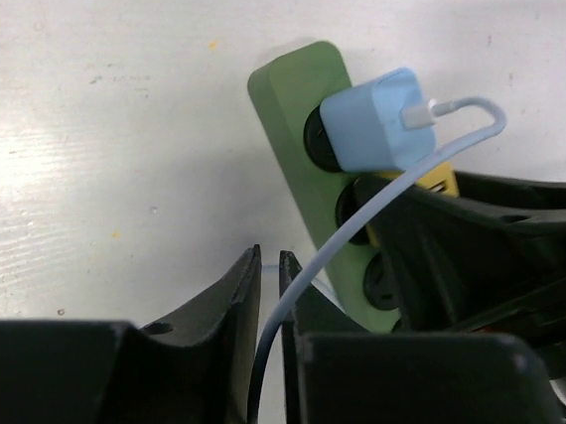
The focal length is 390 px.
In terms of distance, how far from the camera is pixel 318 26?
22.9 cm

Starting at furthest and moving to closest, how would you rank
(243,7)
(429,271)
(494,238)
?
(243,7)
(429,271)
(494,238)

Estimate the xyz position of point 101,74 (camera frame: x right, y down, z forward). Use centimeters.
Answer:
(-8.6, -6.5, 18.3)

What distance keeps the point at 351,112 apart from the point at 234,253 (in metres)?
0.10

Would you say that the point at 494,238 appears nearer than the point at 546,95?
Yes

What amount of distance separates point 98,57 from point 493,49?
27.6cm

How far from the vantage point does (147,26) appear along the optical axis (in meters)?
0.19

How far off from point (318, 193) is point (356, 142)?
39mm

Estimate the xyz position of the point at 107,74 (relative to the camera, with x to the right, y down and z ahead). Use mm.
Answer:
(-83, -65, 184)

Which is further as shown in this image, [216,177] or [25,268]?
[216,177]

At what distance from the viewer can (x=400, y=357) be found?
3.2cm

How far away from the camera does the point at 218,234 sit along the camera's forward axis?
0.698ft

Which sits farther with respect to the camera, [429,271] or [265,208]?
[265,208]

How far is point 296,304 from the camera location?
9.0 cm

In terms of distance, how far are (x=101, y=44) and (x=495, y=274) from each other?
0.20 meters

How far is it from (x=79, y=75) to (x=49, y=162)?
4.2 cm

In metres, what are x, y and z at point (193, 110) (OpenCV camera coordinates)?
(-0.047, -0.053, 0.202)

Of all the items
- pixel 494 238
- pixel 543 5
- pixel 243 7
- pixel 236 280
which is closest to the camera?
pixel 236 280

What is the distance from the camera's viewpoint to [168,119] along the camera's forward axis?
19.7cm

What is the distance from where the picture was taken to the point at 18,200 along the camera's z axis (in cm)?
17.3

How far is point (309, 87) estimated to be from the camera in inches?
7.73

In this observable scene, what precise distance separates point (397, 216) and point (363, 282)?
0.192ft

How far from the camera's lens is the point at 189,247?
0.677ft
